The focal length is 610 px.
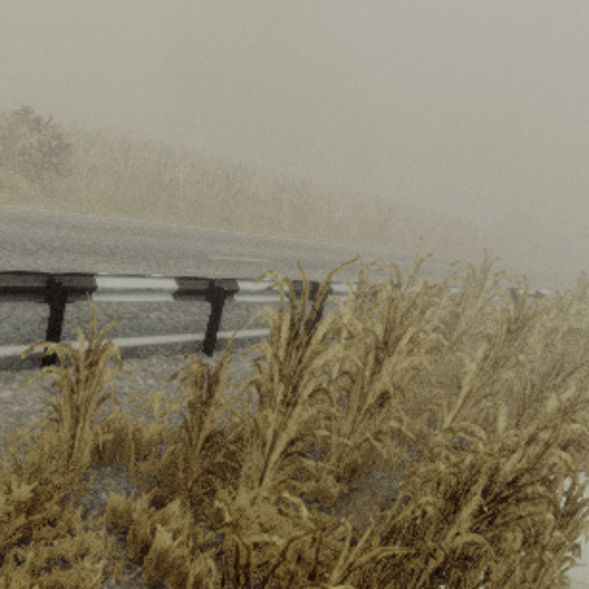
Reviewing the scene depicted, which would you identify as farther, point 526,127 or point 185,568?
point 526,127

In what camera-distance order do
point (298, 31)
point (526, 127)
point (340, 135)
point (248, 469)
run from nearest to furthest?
point (248, 469), point (298, 31), point (340, 135), point (526, 127)

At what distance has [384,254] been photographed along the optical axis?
22.0m

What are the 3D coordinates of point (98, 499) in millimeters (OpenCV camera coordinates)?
(-1353, 1468, 4524)

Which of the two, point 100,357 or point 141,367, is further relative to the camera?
point 141,367

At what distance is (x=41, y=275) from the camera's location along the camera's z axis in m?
6.32

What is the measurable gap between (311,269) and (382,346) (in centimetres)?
925

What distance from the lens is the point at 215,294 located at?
25.3ft

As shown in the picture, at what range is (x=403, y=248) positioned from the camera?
92.2ft

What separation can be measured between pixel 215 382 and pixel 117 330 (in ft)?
11.4

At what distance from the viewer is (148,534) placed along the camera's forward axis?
3.91 m

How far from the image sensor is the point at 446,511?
160 inches

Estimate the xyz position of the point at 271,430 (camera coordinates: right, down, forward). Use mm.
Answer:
(-140, 995, 4475)

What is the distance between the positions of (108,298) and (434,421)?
4084mm

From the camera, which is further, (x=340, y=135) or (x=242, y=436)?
(x=340, y=135)

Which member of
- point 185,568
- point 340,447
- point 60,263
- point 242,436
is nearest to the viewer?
point 185,568
